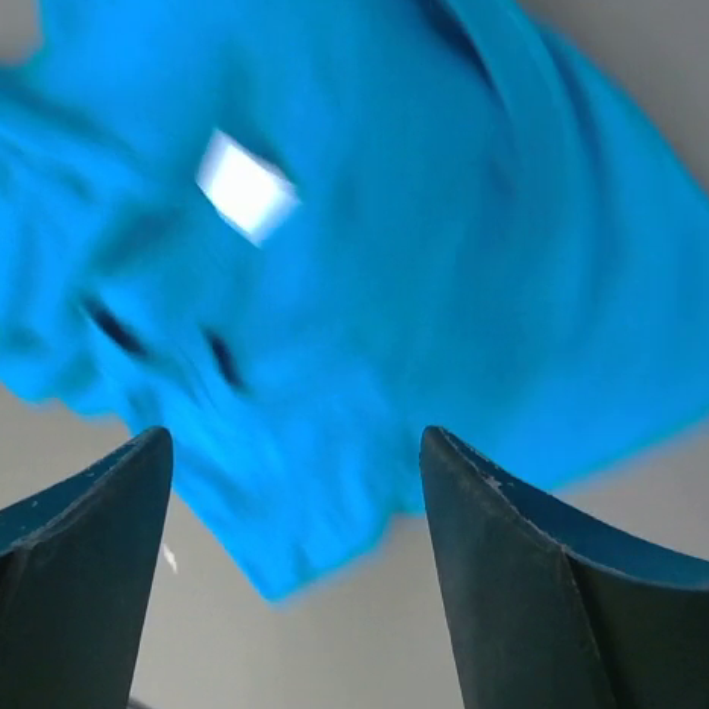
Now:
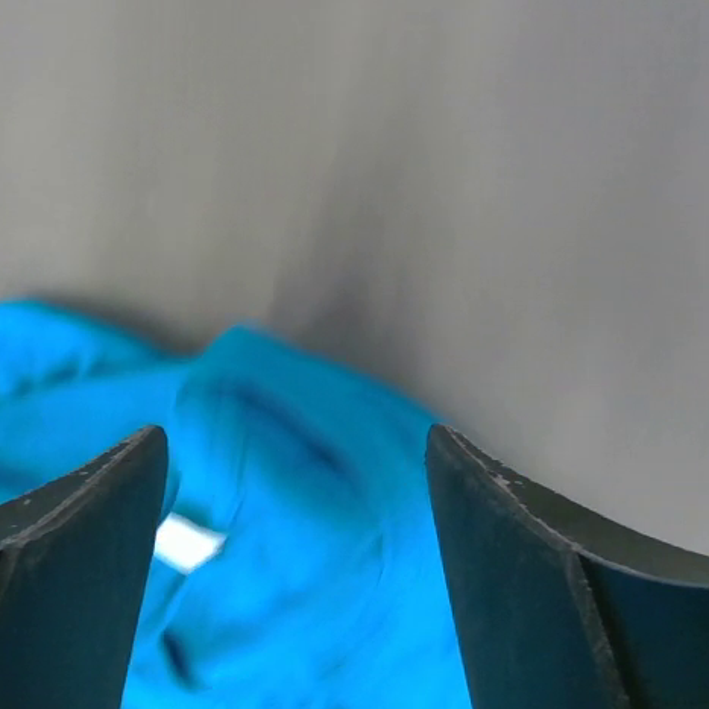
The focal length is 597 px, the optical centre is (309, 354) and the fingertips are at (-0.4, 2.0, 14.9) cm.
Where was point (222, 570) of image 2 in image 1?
[292, 226]
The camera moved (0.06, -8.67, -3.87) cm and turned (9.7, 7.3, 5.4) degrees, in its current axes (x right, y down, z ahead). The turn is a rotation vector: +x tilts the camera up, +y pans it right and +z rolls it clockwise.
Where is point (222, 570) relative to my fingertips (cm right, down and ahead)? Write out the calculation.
In image 1: (292, 226)
Lens distortion: small
Without the rotation = (292, 226) rotated by (-9.7, -7.3, -5.4) degrees = (209, 334)
Shift in y = 334 - 570 = -236 px
Pixels from centre = 334 - 354 = -20 px
Depth = (focal length × move down - pixels from centre × move ahead) / shift = (597 × (-8.67) - (-20) × (-3.87)) / (-236) = (-5175.99 - 77.4) / (-236) = -5253.39 / (-236) = 22.3 cm
Right of the camera = (x - centre x) × depth / focal length = (222 - 309) × 22.3 / 597 = -3.2 cm
Down from the camera = (y - centre y) × depth / focal length = (570 - 354) × 22.3 / 597 = 8.1 cm
Offset = (right, down, depth) - fingertips = (-3.2, 8.1, 22.3) - (-0.4, 2.0, 14.9) = (-2.8, 6.1, 7.4) cm
Between the fingers? no
